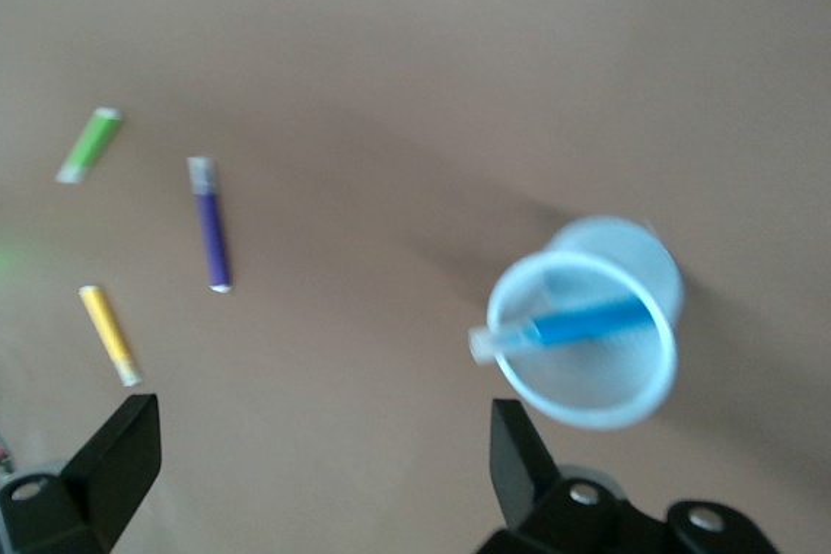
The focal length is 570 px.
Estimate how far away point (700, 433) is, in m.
0.344
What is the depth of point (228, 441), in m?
0.606
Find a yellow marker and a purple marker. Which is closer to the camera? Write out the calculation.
Yellow marker: at (94, 298), depth ≈ 68.9 cm
Purple marker: at (204, 181), depth ≈ 53.7 cm
Comparison: 53.7 < 68.9
Closer: purple marker
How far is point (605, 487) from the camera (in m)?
0.107
